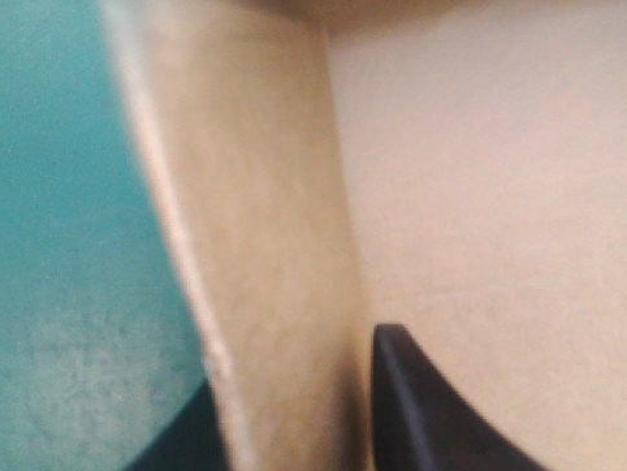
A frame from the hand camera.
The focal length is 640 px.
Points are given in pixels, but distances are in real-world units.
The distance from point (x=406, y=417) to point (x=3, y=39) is 18.1 centimetres.
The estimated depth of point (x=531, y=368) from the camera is 18.2 centimetres.
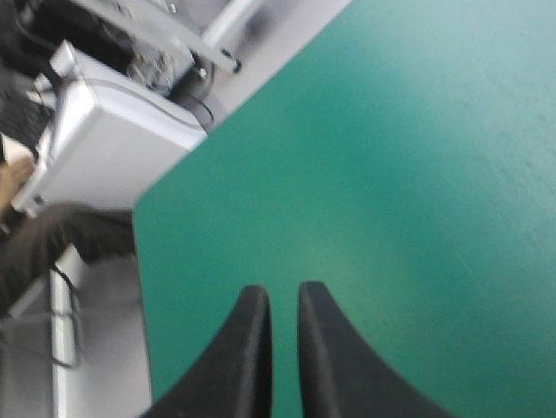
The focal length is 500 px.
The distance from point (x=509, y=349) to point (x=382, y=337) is 9.5 centimetres.
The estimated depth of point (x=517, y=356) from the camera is 34.0 centimetres.
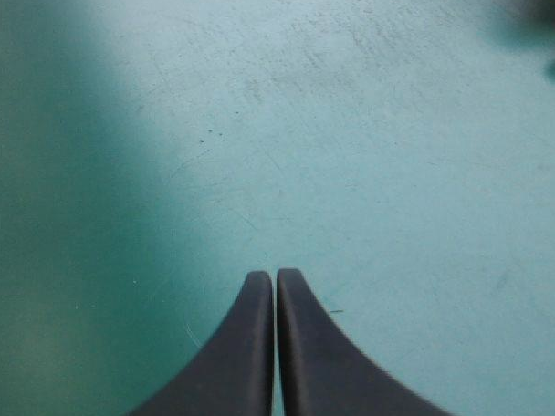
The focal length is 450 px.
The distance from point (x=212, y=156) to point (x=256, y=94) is 8.2 centimetres.
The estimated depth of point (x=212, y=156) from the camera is 36.7 centimetres.
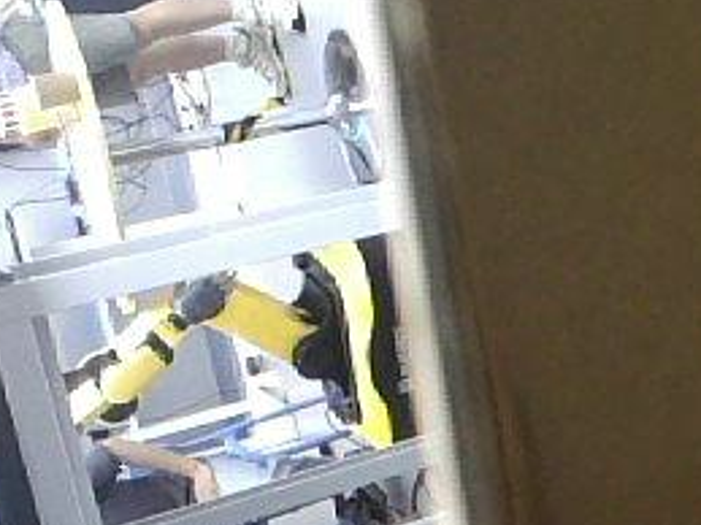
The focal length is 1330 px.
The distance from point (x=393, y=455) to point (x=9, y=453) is 128.9 centimetres.
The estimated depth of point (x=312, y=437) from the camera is 370.2 centimetres.
